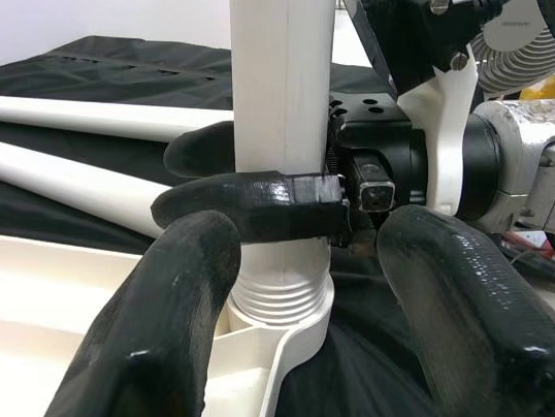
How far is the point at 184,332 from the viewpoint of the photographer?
0.199ft

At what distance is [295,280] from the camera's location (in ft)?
0.55

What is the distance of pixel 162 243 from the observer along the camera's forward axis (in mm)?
76

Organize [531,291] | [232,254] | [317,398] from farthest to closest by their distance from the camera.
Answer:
1. [317,398]
2. [232,254]
3. [531,291]

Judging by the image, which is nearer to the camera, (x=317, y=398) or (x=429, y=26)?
(x=429, y=26)

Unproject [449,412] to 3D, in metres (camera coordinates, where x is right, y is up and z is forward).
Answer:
(0.028, -0.034, 0.069)

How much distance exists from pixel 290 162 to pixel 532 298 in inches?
3.56

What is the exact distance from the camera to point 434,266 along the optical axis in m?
0.07

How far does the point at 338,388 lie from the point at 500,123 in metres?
0.13

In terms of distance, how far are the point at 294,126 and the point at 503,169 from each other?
3.27 inches

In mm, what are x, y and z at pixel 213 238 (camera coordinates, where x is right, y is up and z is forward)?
(-12, -6, 81)

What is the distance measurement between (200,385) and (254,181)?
0.07 m

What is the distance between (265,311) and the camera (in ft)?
0.57

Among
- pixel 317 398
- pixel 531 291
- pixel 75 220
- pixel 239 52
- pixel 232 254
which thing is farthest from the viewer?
pixel 75 220

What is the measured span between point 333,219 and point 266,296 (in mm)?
54

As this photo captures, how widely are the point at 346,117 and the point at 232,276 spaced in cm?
7.7

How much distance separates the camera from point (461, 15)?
0.395 feet

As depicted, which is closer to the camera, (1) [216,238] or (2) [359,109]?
(1) [216,238]

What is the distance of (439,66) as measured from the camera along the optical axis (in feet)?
0.42

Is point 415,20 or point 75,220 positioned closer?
point 415,20

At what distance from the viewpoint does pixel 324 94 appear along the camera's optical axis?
136mm

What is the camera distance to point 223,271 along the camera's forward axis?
8.4 cm

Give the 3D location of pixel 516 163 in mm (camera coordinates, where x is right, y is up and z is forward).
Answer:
(87, 16, 152)
